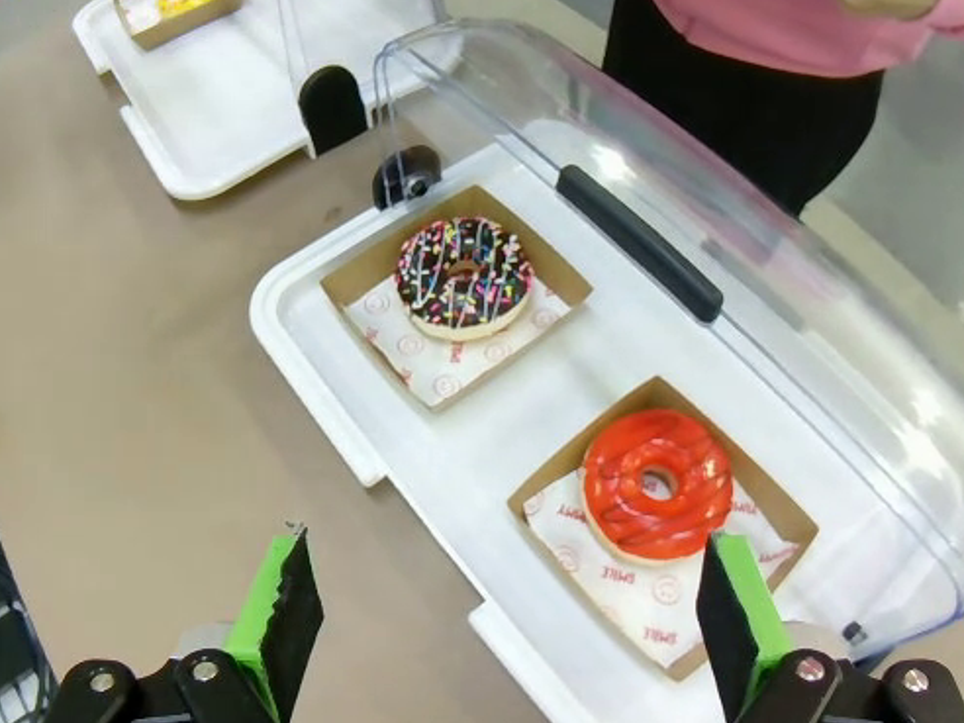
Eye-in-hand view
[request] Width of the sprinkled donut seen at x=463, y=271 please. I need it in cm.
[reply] Just about 8.9 centimetres.
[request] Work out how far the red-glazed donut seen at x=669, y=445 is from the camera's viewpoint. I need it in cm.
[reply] About 40.8 centimetres from the camera.
